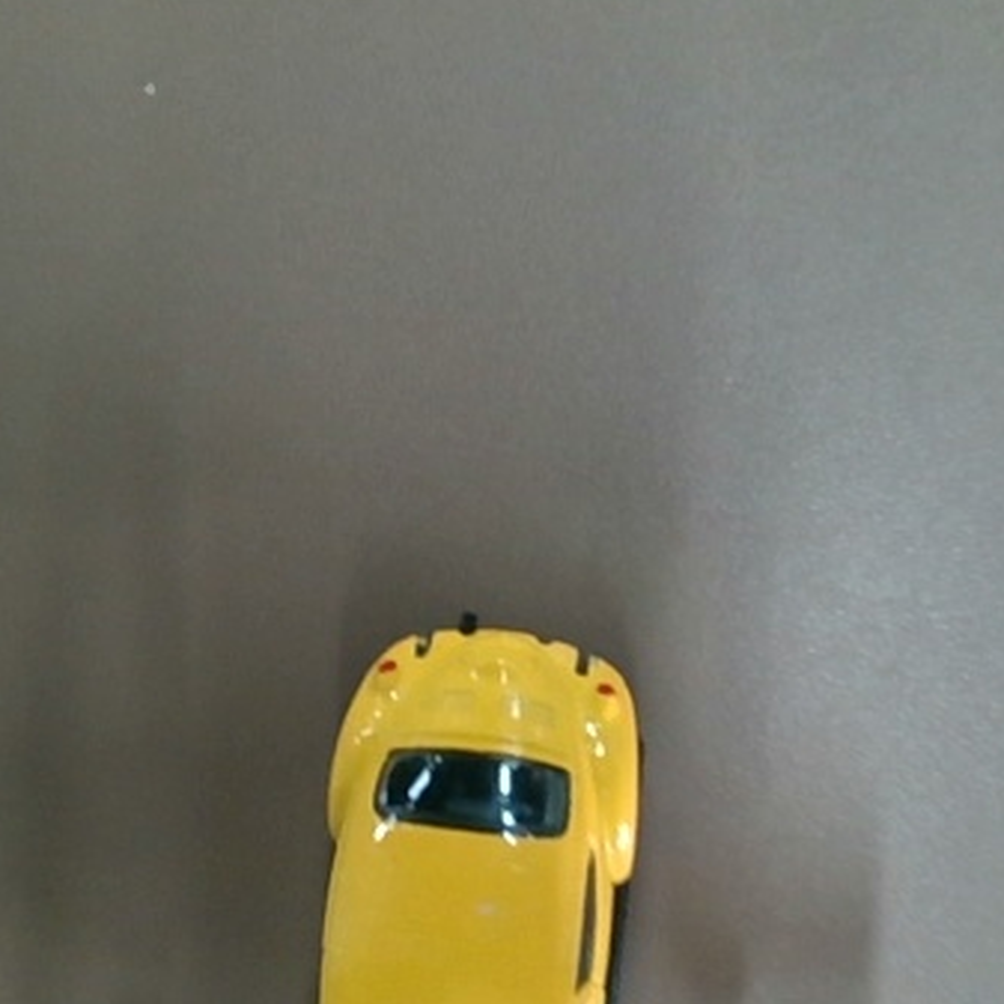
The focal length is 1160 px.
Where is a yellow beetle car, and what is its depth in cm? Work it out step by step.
Location: (487, 770)
Opposite edges: (322, 957), (612, 984)
Span in pixels = sqrt((612 - 322)^2 + (984 - 957)^2) = 291 px
Actual span: about 4.1 cm
Depth = focal length * actual span / span in pixels = 1160 * 4.1 / 291 = 16.3 cm
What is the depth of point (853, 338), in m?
0.18
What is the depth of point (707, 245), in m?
0.18
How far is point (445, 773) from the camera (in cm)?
15.7
